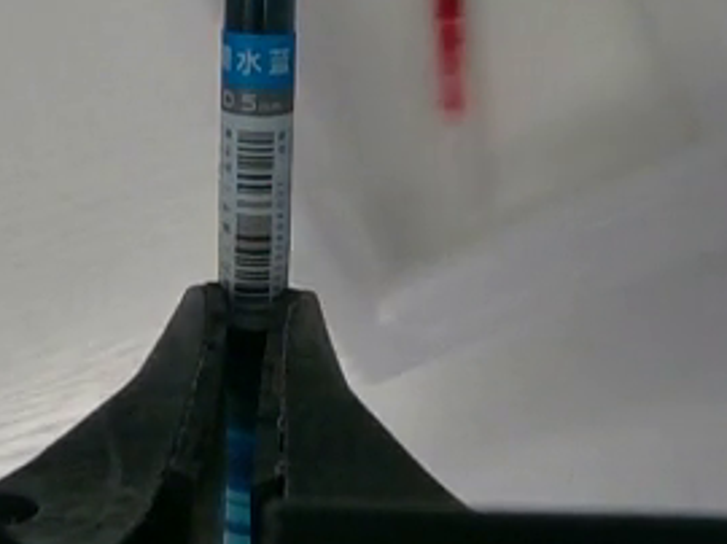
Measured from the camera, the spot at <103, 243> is 12.8 in away.
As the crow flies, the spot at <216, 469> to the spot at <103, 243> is 9.5 in.
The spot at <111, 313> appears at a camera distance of 12.9 in.
